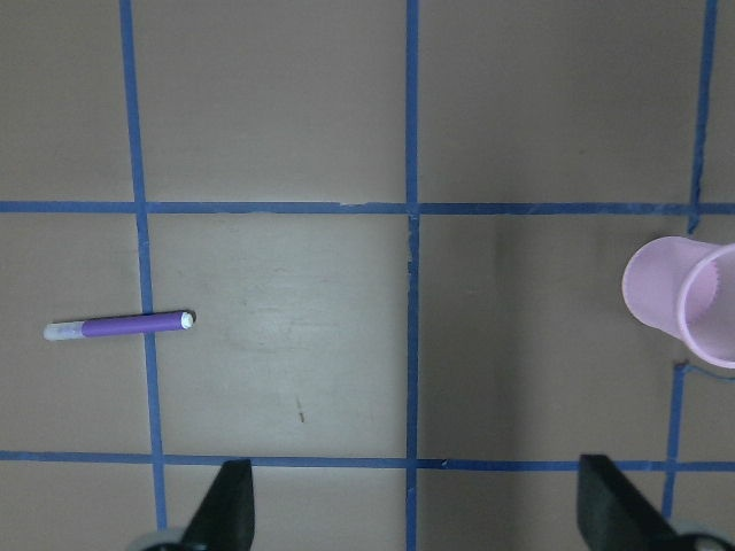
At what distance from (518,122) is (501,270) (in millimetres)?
122

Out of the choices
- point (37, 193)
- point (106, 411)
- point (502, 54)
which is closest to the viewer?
point (502, 54)

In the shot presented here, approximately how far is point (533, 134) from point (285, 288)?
0.800ft

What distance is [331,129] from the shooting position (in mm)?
437

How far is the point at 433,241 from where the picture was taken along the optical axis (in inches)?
17.70

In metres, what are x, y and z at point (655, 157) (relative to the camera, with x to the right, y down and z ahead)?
(0.227, -0.094, 0.427)

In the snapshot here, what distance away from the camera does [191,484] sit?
504 mm

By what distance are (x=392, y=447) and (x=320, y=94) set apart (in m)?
0.32

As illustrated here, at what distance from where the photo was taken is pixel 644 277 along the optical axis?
420 mm

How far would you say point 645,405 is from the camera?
46.5cm

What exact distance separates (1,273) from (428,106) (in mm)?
405

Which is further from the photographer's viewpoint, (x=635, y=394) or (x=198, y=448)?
(x=198, y=448)

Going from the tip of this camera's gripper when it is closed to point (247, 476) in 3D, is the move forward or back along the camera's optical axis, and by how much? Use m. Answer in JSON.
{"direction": "back", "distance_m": 0.020}

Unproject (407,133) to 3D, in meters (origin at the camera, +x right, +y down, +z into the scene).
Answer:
(0.028, -0.115, 0.434)

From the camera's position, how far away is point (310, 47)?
1.398ft

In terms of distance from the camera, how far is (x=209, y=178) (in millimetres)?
450

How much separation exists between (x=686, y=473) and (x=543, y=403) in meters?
0.14

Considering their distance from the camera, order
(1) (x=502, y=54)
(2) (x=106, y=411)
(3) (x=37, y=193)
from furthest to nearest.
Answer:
1. (2) (x=106, y=411)
2. (3) (x=37, y=193)
3. (1) (x=502, y=54)

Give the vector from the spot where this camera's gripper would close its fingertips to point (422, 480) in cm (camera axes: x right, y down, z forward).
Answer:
(3.4, 13.2, 32.9)

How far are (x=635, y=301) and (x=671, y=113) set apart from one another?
0.15 metres

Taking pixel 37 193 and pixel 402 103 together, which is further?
pixel 37 193

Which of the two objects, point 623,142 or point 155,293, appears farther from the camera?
point 155,293

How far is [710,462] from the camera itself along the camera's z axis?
47.1 centimetres

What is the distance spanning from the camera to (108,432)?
1.637ft

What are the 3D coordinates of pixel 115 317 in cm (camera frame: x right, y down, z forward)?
(-23.0, 3.8, 47.5)

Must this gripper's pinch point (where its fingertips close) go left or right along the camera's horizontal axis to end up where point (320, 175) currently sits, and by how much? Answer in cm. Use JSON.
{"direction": "left", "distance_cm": 5.5}

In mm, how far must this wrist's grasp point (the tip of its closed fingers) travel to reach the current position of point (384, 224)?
306
